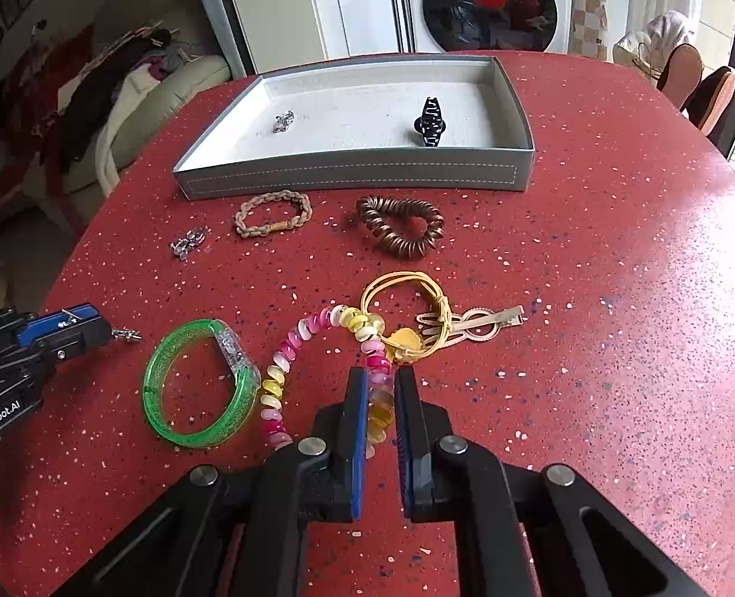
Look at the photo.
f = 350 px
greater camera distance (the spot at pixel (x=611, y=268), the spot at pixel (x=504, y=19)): spot at pixel (x=504, y=19)
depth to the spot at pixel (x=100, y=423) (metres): 0.18
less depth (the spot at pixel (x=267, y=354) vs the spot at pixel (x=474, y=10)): spot at pixel (x=267, y=354)
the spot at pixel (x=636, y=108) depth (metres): 0.29
